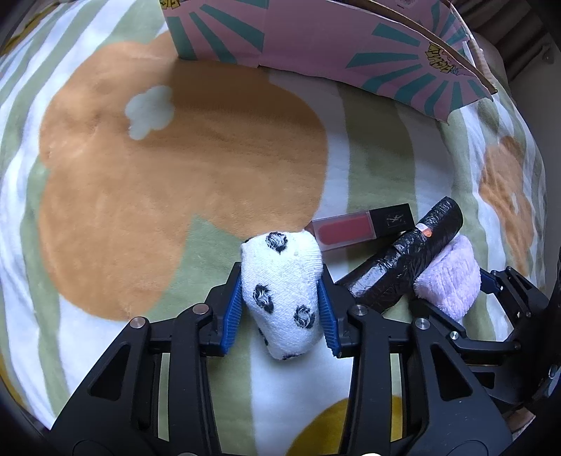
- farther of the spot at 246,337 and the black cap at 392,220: The black cap at 392,220
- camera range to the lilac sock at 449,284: 11.3 centimeters
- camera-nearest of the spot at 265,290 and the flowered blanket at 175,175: The spot at 265,290
